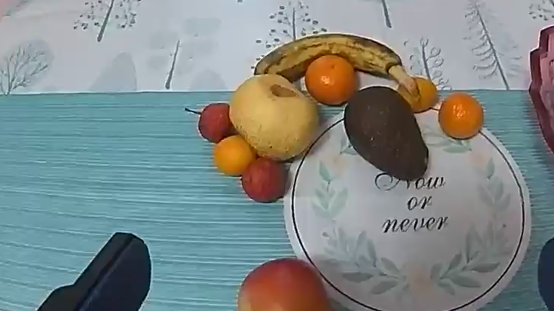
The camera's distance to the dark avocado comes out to 35.0 cm.
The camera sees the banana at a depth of 42.1 cm.
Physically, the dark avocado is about 8.0 cm in length.
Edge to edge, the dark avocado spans 5.3 cm.
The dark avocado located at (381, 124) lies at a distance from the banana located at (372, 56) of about 9.2 cm.
